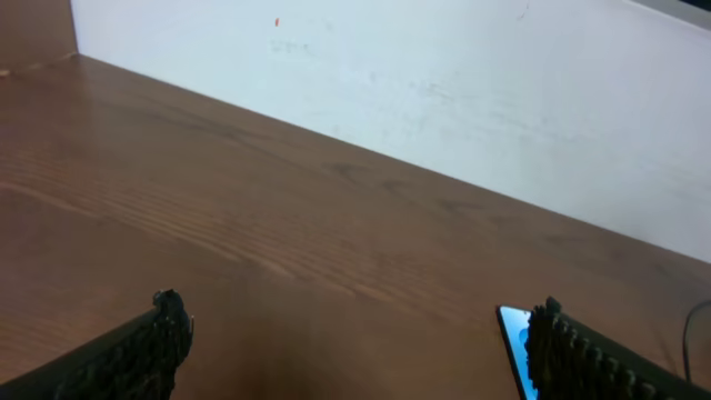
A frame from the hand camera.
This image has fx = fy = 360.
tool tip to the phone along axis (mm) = 267
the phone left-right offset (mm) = right by 195
